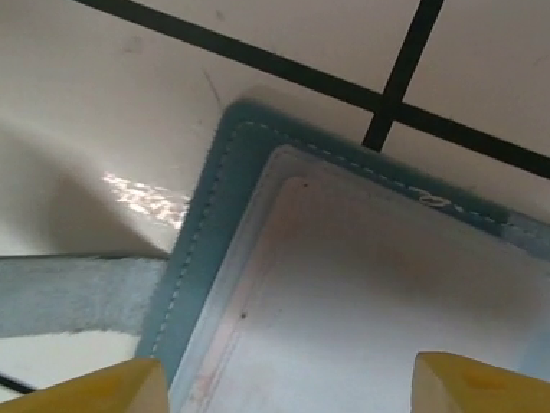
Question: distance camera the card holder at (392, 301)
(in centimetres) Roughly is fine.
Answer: 12 cm.

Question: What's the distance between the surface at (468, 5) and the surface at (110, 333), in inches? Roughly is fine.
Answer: 4 in.

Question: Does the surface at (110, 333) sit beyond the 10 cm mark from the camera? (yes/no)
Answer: Yes.

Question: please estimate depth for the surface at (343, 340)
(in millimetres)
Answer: 121 mm.

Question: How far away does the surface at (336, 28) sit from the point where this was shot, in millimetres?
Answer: 105 mm.

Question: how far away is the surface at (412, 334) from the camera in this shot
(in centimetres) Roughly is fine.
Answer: 12 cm.

